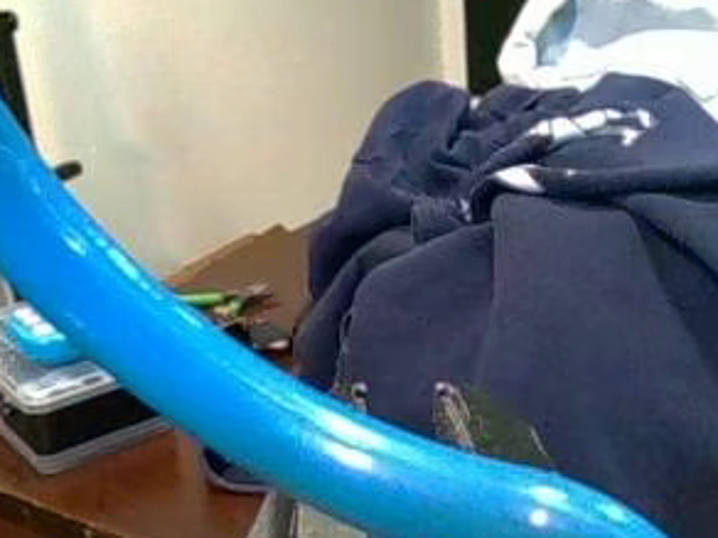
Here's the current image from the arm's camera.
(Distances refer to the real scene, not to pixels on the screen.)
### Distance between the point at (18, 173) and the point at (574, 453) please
Best guess: 26.0 centimetres.

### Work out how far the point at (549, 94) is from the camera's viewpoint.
That's 45.9 centimetres.

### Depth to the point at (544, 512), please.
The camera is 5.8 centimetres from the point at (544, 512).

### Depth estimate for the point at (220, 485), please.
Roughly 48.3 centimetres from the viewpoint.

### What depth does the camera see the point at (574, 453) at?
29.8 centimetres from the camera.

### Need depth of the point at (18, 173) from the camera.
Depth: 5.9 centimetres.

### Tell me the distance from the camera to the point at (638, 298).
The point at (638, 298) sits about 31.3 centimetres away.

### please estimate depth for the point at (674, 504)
Roughly 29.3 centimetres.

